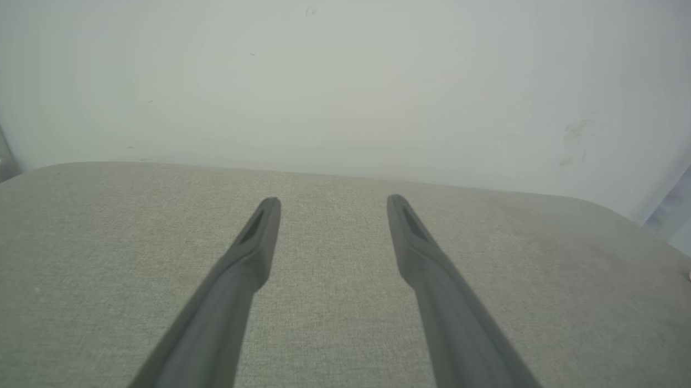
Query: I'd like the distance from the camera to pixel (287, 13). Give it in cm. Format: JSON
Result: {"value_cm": 50.4}
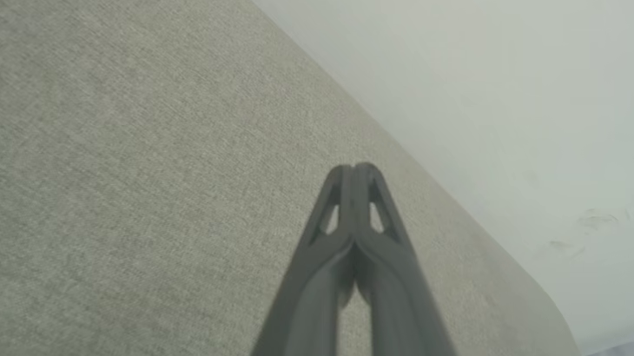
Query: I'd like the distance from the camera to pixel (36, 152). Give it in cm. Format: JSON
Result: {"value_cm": 17.8}
